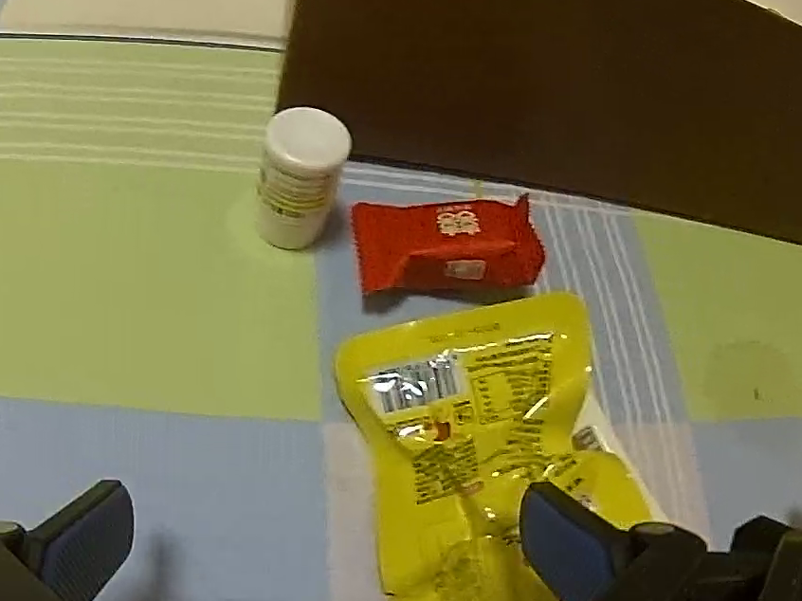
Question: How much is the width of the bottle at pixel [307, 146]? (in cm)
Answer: The bottle at pixel [307, 146]: about 2.5 cm.

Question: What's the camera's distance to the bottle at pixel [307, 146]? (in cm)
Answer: Roughly 21.8 cm from the viewpoint.

